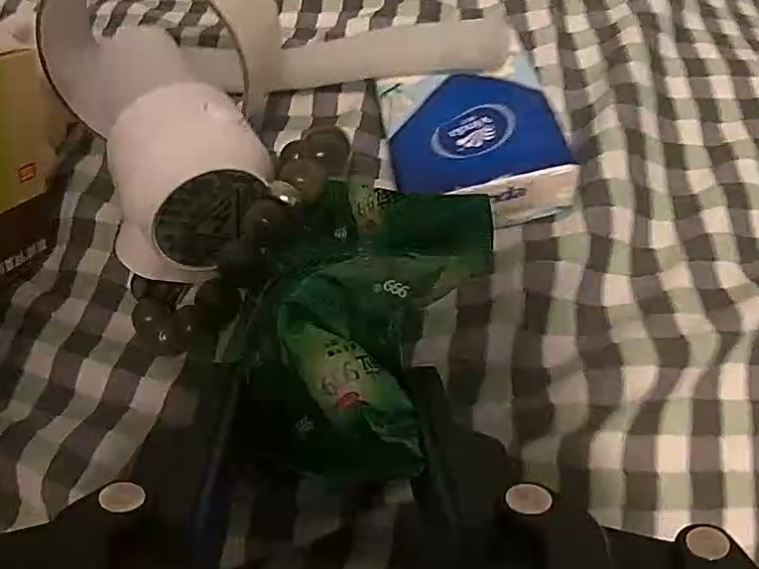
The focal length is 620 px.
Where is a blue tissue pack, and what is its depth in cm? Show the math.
Pixel: (464, 133)
Edges: (393, 169), (558, 120)
Size in the image = sqrt((558 - 393)^2 + (169 - 120)^2) = 172 px
Real size ≈ 5.2 cm
Distance = focal length * real size / size in the image = 620 * 5.2 / 172 = 18.7 cm
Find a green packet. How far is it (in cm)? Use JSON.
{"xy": [321, 344], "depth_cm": 11.4}
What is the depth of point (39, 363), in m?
0.168
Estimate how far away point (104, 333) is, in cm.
17.4
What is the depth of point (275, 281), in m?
0.132
